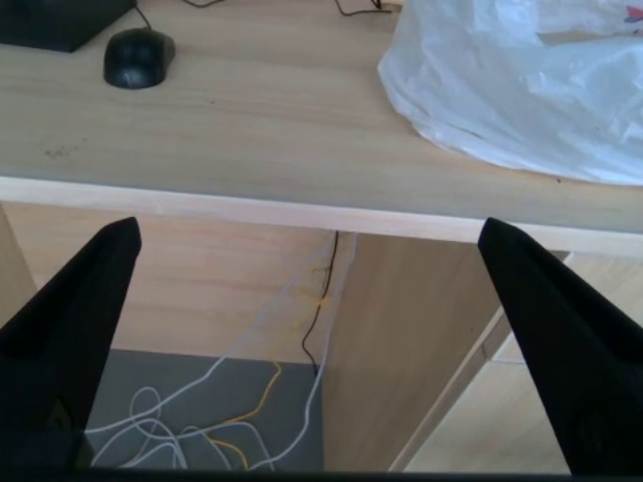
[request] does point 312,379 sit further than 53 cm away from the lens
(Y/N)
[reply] Y
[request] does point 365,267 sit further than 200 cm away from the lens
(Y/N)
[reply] N
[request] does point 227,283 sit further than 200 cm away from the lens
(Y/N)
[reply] N
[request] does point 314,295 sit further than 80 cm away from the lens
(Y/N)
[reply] Y
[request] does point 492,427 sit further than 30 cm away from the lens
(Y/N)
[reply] Y
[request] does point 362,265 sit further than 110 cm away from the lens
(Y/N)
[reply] N
